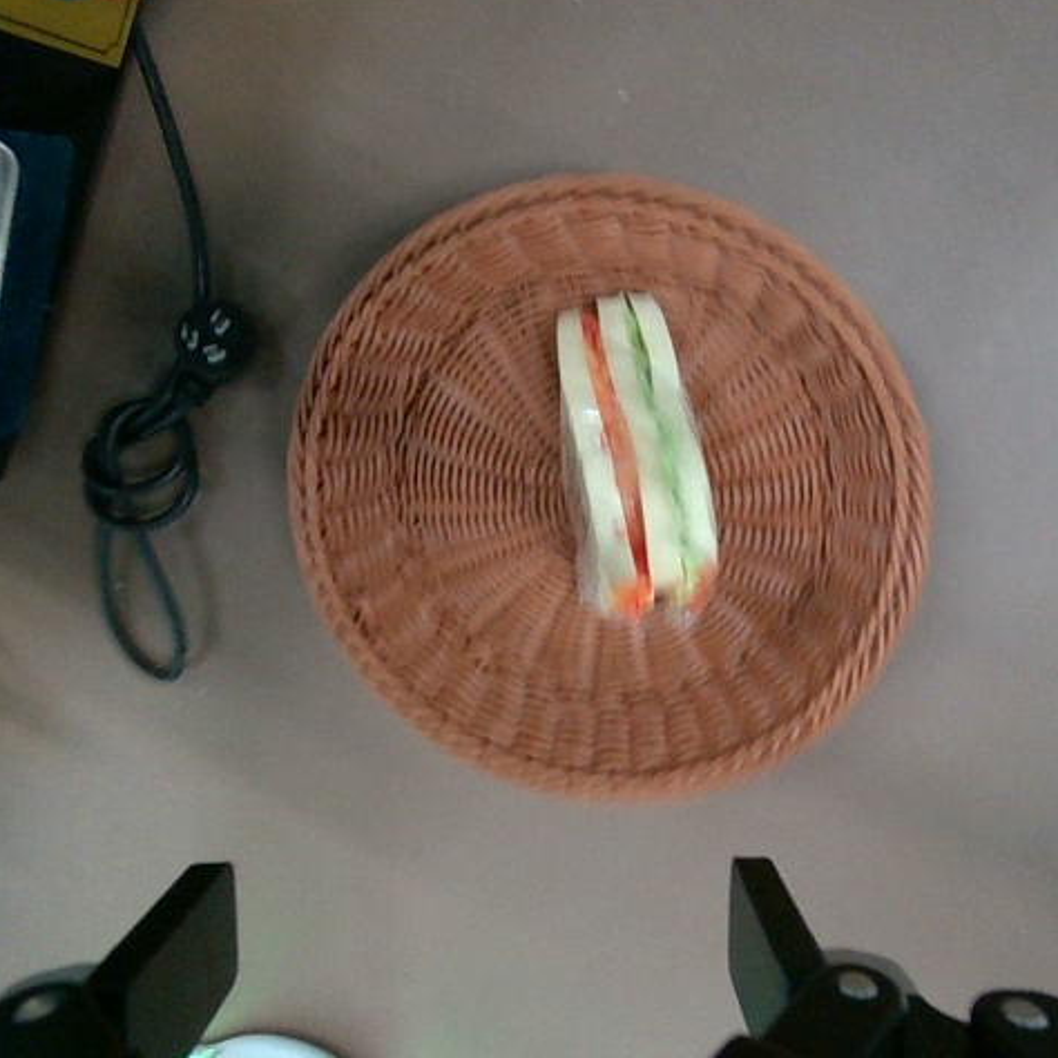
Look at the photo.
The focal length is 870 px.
[INFO] sandwich (x, y): <637, 460>
[INFO] the basket located at <422, 545> width (inches): 11
